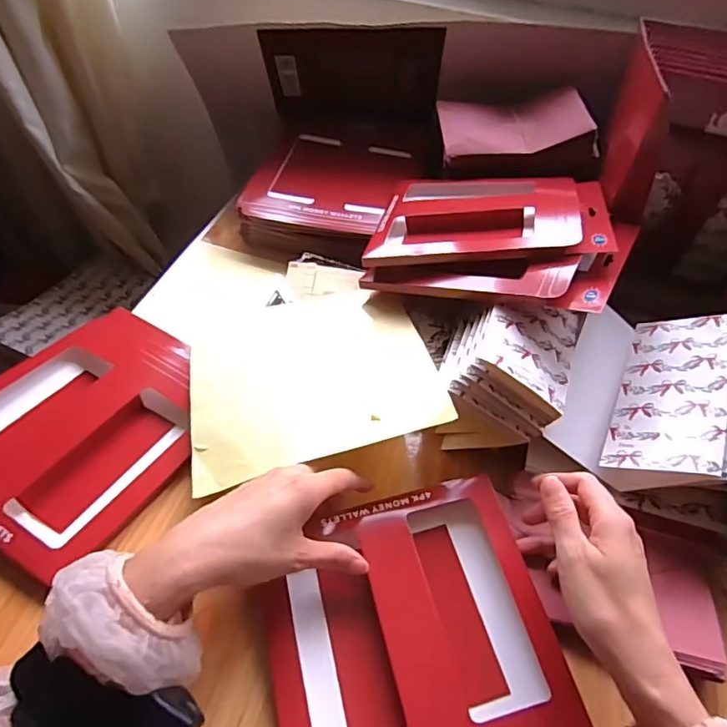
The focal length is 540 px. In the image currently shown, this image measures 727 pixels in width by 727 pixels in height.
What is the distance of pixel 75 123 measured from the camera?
2.747ft

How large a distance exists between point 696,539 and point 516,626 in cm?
19.1

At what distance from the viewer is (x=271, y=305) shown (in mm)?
576

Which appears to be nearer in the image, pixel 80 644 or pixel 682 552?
pixel 80 644

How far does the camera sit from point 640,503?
44.6 centimetres

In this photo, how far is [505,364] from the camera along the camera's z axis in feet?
1.42

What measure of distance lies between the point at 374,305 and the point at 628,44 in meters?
0.45

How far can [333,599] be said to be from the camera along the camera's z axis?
1.312 feet

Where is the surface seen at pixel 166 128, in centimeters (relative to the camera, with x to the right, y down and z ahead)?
(-33.4, -39.9, 94.1)

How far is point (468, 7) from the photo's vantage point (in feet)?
2.37

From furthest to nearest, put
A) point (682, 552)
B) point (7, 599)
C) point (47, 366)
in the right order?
1. point (47, 366)
2. point (682, 552)
3. point (7, 599)

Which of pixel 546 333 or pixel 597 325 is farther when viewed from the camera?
pixel 597 325

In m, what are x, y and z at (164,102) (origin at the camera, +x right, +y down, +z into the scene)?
(-0.322, -0.424, 0.899)

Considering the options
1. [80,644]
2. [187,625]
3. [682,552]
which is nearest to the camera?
[80,644]

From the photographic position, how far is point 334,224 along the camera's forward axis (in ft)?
2.12

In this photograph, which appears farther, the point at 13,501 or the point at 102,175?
the point at 102,175

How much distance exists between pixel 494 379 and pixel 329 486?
159 millimetres

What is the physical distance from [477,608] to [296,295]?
358 mm

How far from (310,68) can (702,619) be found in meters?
0.76

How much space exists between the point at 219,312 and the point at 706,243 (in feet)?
1.83

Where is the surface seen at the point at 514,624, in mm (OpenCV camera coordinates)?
(108, 186, 373)

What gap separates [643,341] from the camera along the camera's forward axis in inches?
20.04

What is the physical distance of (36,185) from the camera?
1.09 m
